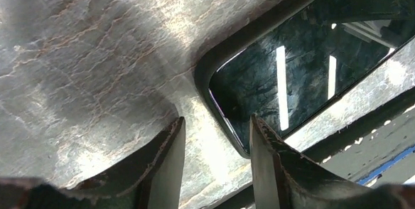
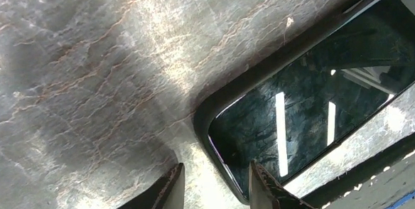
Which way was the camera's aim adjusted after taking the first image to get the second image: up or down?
Up
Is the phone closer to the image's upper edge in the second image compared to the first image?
No
